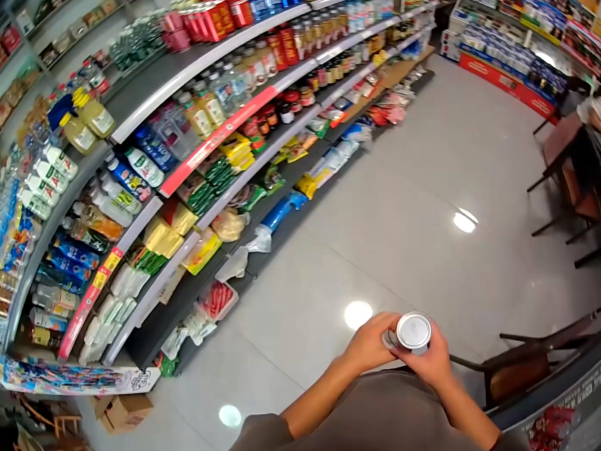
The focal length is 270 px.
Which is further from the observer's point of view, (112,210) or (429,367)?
(112,210)

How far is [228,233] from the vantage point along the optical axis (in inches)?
50.69

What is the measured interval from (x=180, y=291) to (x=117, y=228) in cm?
64.8

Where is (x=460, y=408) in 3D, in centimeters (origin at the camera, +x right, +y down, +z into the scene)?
(28.6, 32.9, 32.6)

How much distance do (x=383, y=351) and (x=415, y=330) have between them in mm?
87

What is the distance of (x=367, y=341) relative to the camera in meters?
0.453

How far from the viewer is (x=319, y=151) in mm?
1613

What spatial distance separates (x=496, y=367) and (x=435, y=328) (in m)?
0.835

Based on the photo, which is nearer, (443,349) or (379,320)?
(443,349)

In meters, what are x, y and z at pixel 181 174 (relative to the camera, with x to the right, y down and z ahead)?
(-0.436, -0.192, 0.884)

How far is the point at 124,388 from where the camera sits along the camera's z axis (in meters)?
1.102

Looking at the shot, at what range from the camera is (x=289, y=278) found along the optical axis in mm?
1619

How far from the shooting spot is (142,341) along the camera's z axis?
1186mm

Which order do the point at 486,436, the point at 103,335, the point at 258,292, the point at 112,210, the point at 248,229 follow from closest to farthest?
the point at 486,436 → the point at 112,210 → the point at 103,335 → the point at 248,229 → the point at 258,292

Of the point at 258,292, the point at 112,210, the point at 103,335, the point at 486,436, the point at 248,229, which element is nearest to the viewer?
the point at 486,436

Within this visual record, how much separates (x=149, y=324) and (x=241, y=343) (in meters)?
0.602

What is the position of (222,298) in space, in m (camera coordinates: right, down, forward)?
(-0.465, 0.419, 1.459)

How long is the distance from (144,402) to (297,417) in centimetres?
168.0

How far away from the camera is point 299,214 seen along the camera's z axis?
1683mm

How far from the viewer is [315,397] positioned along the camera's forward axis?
0.413 m

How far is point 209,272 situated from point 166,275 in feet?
0.983

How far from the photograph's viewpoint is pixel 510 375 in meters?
0.700

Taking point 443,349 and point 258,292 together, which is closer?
point 443,349
